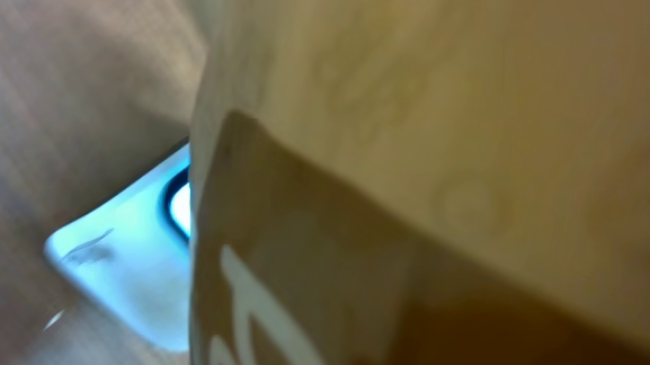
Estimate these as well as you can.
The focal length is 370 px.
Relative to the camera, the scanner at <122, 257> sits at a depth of 6.2 inches.
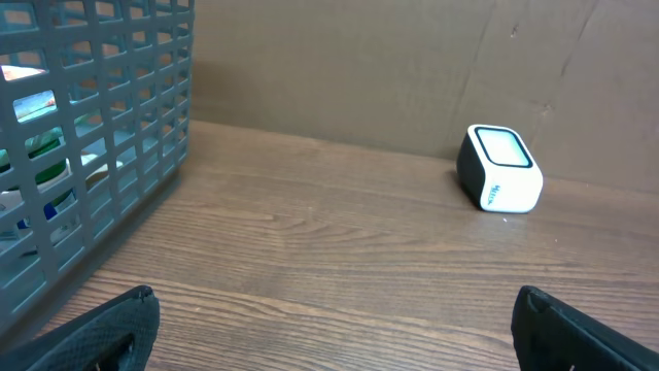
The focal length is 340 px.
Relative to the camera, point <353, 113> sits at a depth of 24.1 inches.
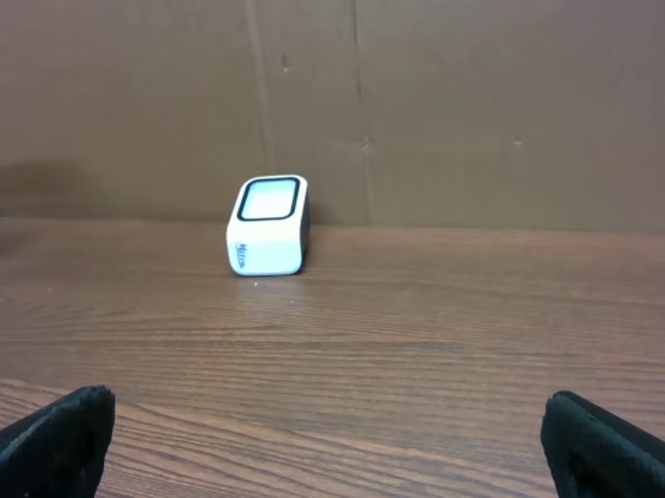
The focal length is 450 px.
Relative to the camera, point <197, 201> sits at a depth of 29.0 inches.
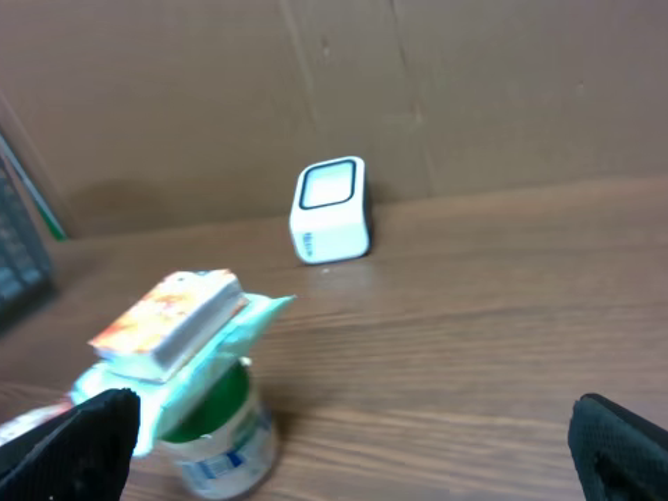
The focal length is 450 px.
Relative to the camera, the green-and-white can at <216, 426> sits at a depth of 10.6 inches.
